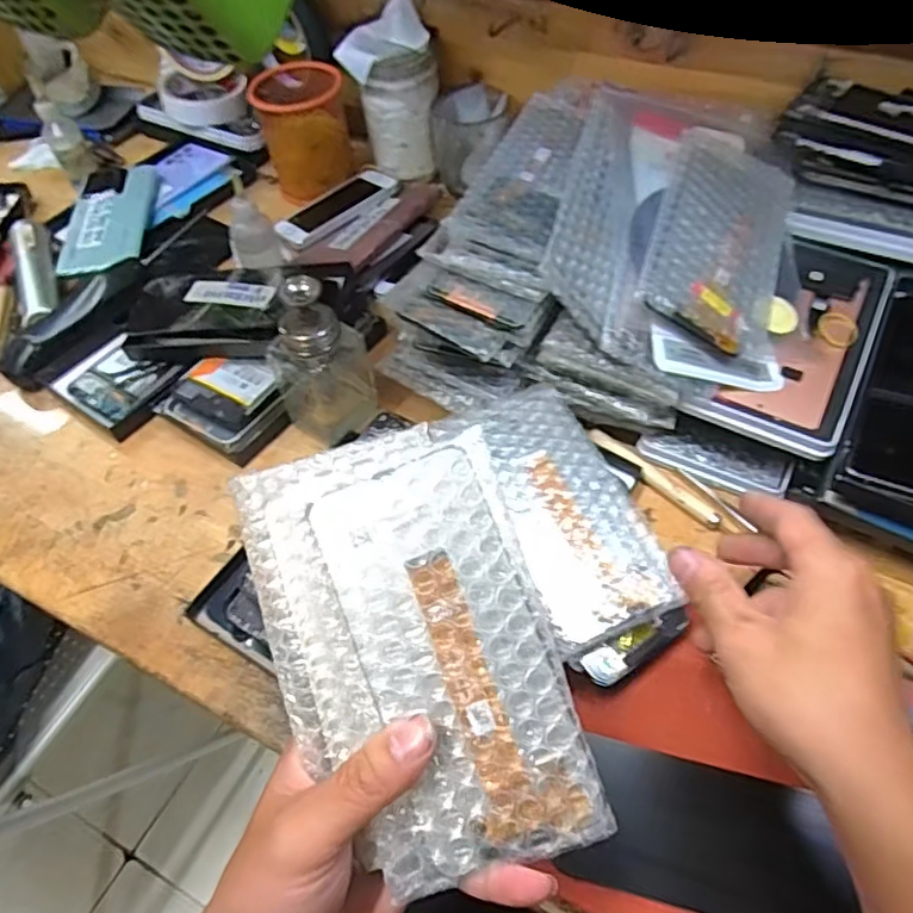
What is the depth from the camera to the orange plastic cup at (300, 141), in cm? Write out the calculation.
Edges: (284, 63), (331, 189)
True span across the view ~ 13.6 cm
Span in the image = sqrt((331 - 284)**2 + (189 - 63)**2) = 134 px
Focal length ~ 680 px
Distance = focal length * true span / span in the image = 680 * 13.6 / 134 = 69.0 cm
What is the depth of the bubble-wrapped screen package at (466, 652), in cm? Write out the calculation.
Edges: (345, 446), (484, 866)
True span across the view ~ 17.9 cm
Span in the image = sqrt((484 - 345)**2 + (866 - 446)**2) = 442 px
Distance = focal length * true span / span in the image = 680 * 17.9 / 442 = 27.5 cm
